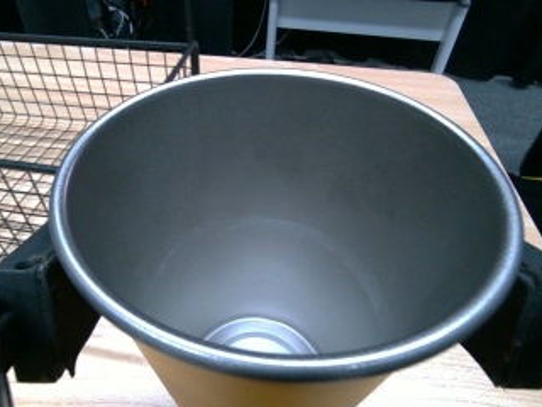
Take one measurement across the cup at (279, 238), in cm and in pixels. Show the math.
True size ≈ 7.6 cm
Endpoints: (53, 238), (520, 238)
Size in pixels = 520 - 53 = 467 px
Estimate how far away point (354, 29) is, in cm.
154.0
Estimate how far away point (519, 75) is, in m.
1.682
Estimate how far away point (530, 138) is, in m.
1.374
